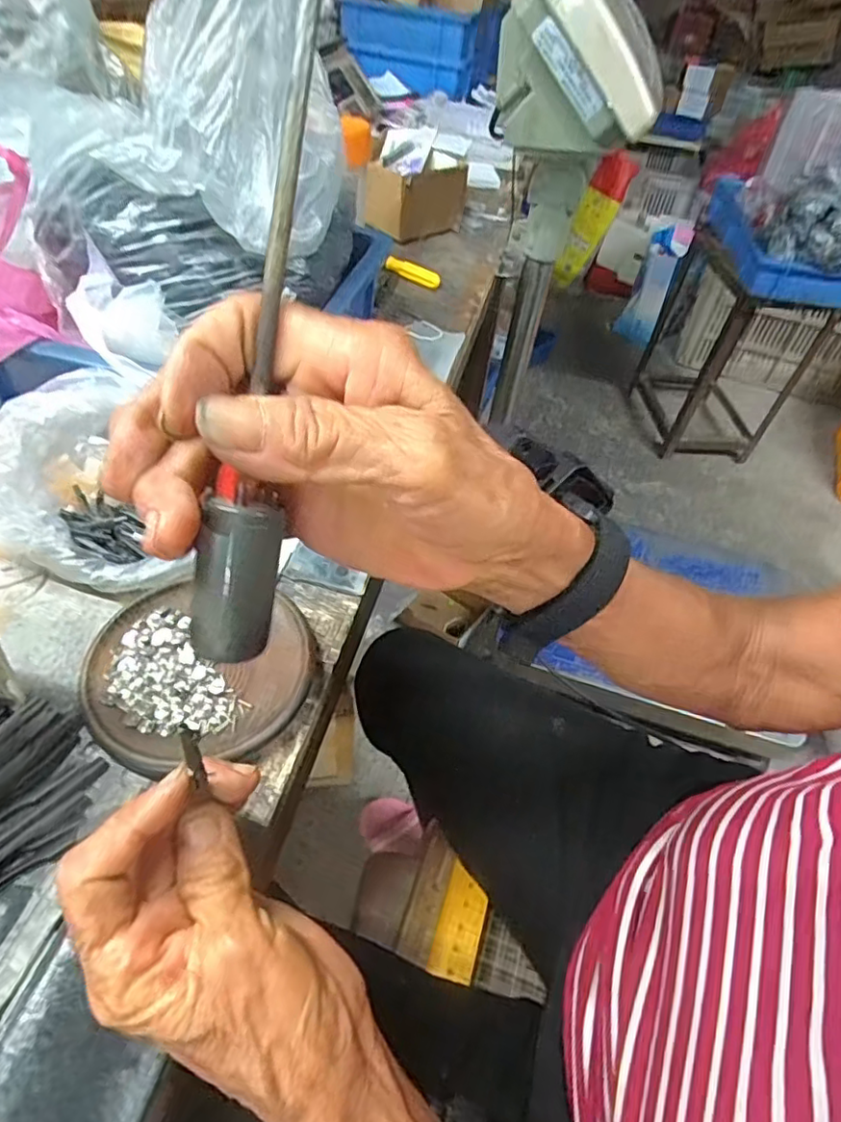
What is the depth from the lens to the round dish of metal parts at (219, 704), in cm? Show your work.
Opposite edges: (79, 678), (316, 676)
True size parallel to the image plane ≈ 12.4 cm
Apparent size = √((316 − 79)² + (678 − 676)²) = 237 px
Focal length ≈ 600 px
Distance = focal length × true size / apparent size = 600 × 12.4 / 237 = 31.4 cm
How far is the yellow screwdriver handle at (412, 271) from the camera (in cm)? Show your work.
Opposite edges: (386, 260), (440, 285)
True size parallel to the image plane ≈ 6.6 cm
Apparent size = √((440 − 386)² + (285 − 260)²) = 60 px
Distance = focal length × true size / apparent size = 600 × 6.6 / 60 = 66.0 cm
